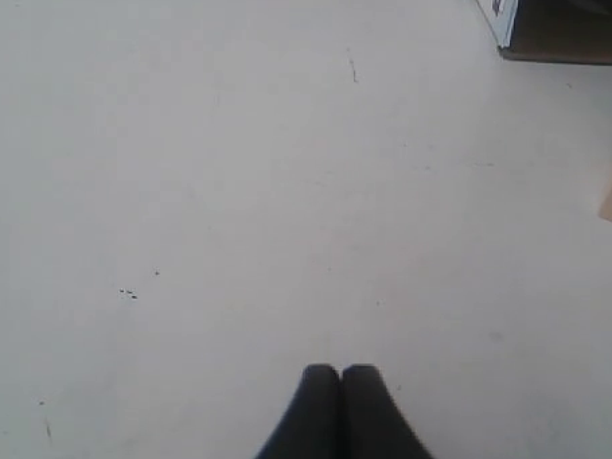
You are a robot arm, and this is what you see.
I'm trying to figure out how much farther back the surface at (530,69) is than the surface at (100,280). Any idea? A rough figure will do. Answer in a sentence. From the camera, the surface at (530,69) is more distant than the surface at (100,280) by 16 cm.
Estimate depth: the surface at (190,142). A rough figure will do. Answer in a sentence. From where the picture was taken, the surface at (190,142) is about 38 cm away.
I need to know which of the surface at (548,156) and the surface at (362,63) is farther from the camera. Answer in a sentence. Of the surface at (548,156) and the surface at (362,63), the camera is farther from the surface at (362,63).
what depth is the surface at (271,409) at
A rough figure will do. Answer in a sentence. The surface at (271,409) appears at a camera distance of 26 cm.
